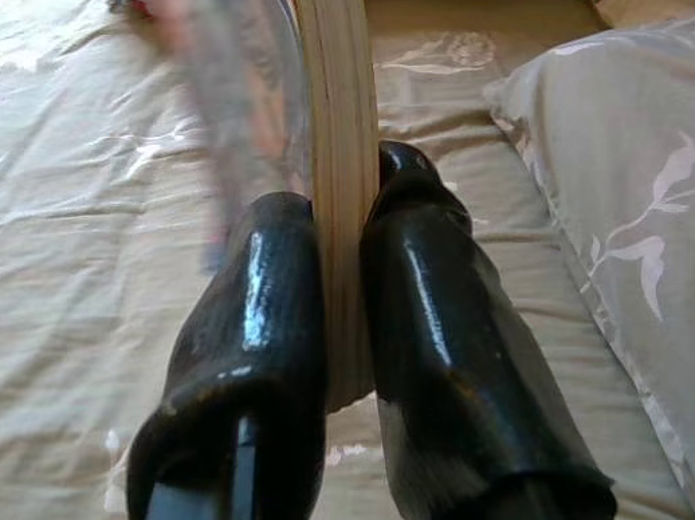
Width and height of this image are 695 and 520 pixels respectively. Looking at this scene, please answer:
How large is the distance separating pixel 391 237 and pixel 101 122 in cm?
63.6

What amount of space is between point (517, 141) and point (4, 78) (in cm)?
64.8

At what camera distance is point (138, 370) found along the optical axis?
1.350 feet

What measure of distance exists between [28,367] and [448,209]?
445 millimetres

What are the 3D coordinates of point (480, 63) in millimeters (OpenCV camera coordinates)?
(160, -238, 646)

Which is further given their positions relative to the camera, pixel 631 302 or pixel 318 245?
pixel 631 302

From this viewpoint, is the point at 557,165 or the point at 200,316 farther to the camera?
the point at 557,165

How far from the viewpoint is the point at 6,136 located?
1.967 ft

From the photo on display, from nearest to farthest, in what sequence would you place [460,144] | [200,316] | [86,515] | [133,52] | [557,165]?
[200,316] < [86,515] < [557,165] < [460,144] < [133,52]

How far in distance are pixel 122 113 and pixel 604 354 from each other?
564 millimetres

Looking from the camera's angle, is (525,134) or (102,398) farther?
(525,134)

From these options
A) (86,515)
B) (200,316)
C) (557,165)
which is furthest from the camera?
(557,165)

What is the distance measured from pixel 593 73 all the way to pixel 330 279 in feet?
1.61

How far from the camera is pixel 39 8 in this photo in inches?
30.55

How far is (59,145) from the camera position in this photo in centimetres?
58.7

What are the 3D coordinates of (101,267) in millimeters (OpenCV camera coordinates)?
(-228, 7, 480)

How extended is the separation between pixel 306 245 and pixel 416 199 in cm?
1.9

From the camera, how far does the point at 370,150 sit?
0.07 m

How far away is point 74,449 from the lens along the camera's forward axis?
1.224 ft

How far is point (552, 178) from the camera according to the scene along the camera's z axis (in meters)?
0.48

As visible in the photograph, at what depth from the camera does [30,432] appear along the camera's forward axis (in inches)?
15.04

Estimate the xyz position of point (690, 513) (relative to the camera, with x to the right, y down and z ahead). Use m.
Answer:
(0.210, 0.156, 0.338)

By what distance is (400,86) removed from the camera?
0.63 meters
